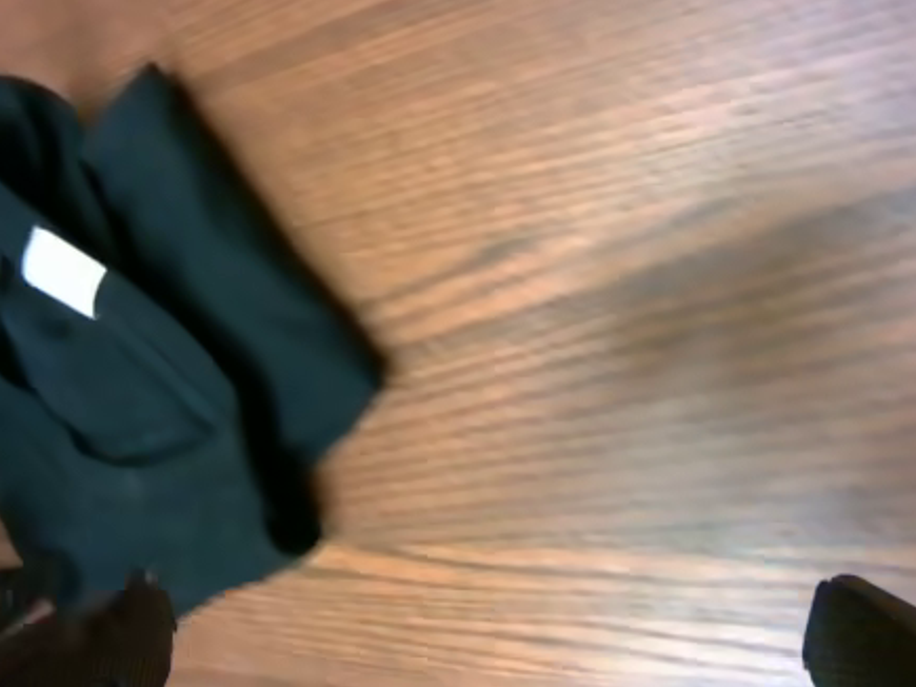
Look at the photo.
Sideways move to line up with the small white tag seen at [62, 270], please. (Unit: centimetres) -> About 16.6 cm to the left, I think.
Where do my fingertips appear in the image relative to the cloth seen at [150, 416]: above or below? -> The fingertips appear below the cloth seen at [150, 416] in the image.
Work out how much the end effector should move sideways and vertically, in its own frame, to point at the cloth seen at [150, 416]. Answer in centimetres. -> Shift 13.8 cm to the left and 6.4 cm down.
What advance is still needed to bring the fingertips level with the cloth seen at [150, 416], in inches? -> 6.6 in ahead.
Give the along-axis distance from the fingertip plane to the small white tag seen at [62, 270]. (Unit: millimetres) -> Estimated 179 mm.
